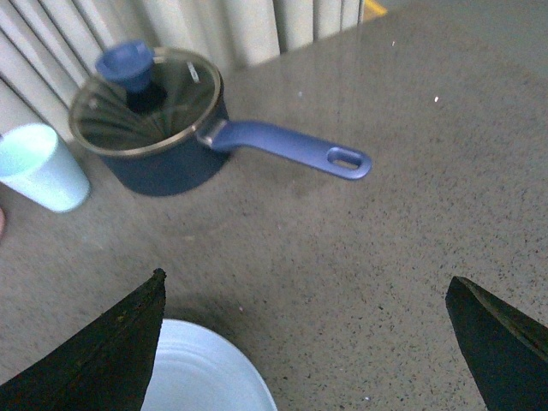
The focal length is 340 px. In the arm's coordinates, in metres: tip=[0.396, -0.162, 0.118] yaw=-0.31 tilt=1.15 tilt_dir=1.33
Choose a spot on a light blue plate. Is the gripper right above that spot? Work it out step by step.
Light blue plate: pixel (201, 377)
Spot straight below the gripper: (321, 392)
Error right in the image ≈ -0.098 m
Error up in the image ≈ 0.010 m
Image right, in the arm's axes = (cos(yaw), sin(yaw)) = (cos(-0.31), sin(-0.31)) = (0.952, -0.305)
Image up, in the arm's axes = (-sin(yaw), cos(yaw)) = (0.305, 0.952)
Move = error right × image right + error up × image up = -0.098 × (0.952, -0.305) + 0.010 × (0.305, 0.952) = (-0.090, 0.039) m
Target = tip + move = (0.396, -0.162) + (-0.090, 0.039) = (0.306, -0.123) m
Length of the move = √((-0.090)² + 0.039²) = 0.098 m
Lined up (within 0.02 m)? 0.098 ≥ 0.02, so no
